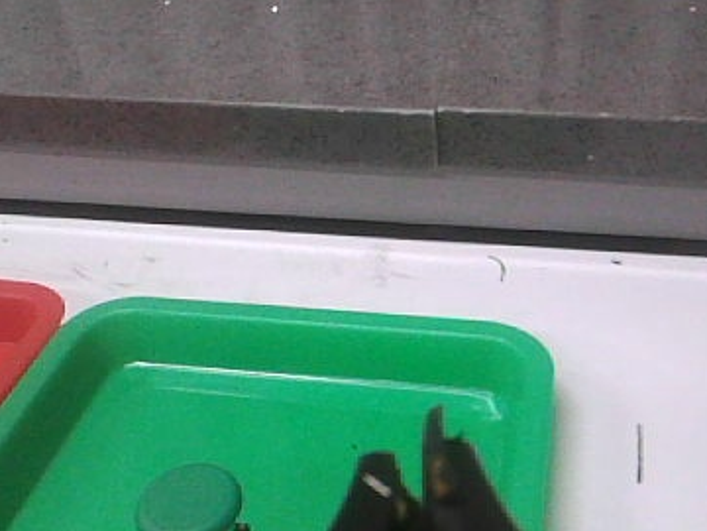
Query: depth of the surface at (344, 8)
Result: approximately 27.7 inches
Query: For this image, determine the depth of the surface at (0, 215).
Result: approximately 27.3 inches
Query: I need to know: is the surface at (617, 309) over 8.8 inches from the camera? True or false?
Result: true
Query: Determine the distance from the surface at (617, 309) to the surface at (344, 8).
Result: approximately 12.1 inches
